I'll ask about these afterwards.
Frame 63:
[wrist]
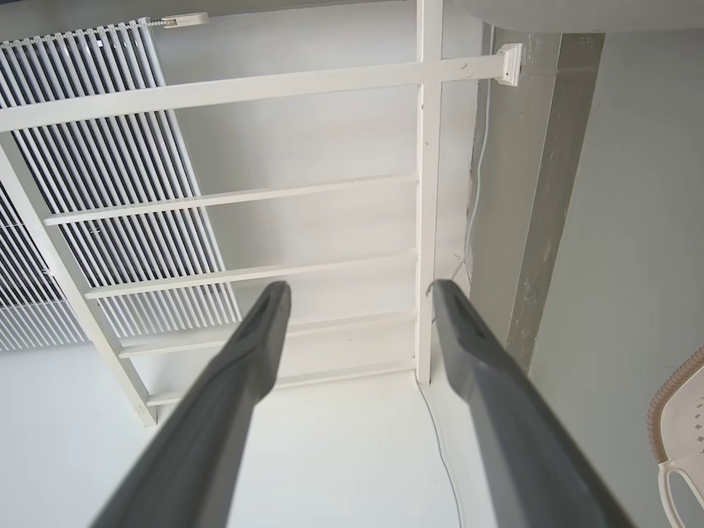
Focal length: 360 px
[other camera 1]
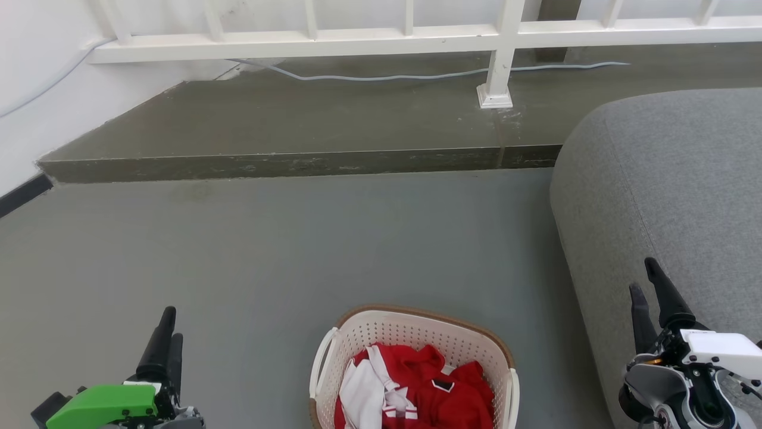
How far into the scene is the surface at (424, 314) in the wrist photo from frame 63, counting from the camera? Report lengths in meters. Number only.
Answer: 0.970
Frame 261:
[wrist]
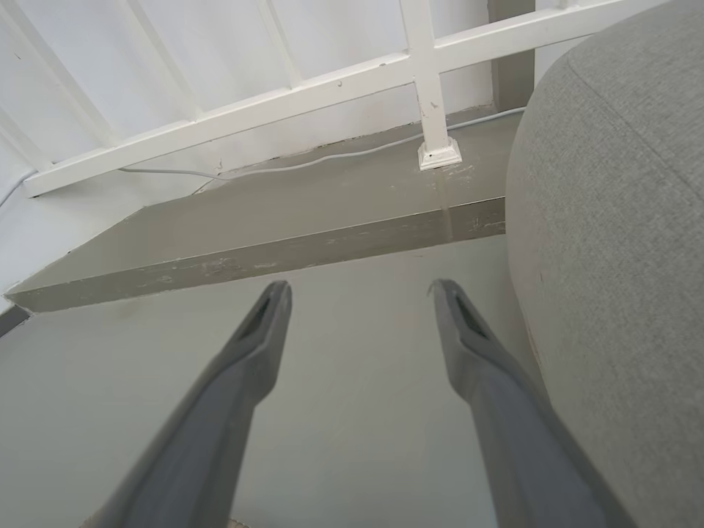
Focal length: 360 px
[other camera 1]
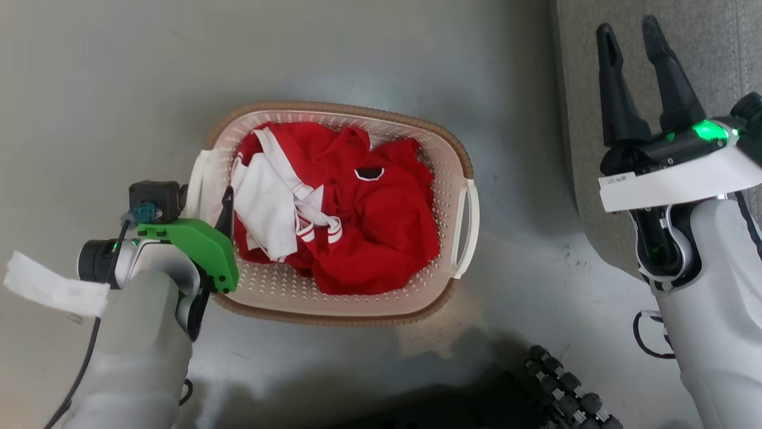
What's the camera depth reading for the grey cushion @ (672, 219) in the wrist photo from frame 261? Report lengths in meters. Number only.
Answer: 0.139
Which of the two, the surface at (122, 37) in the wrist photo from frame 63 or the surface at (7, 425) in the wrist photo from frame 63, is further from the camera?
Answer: surface at (7, 425) in the wrist photo from frame 63
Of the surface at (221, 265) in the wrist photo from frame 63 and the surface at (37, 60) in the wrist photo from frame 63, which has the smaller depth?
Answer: surface at (37, 60) in the wrist photo from frame 63
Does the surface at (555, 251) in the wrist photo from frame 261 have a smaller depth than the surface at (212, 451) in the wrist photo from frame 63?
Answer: No.
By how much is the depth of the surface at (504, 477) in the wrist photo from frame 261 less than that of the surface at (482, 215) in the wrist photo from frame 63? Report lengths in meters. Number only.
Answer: 0.859
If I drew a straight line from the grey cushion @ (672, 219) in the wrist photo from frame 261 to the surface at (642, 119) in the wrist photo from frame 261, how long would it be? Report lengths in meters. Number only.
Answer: 0.062
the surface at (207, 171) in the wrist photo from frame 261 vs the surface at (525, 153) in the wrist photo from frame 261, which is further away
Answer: surface at (207, 171) in the wrist photo from frame 261
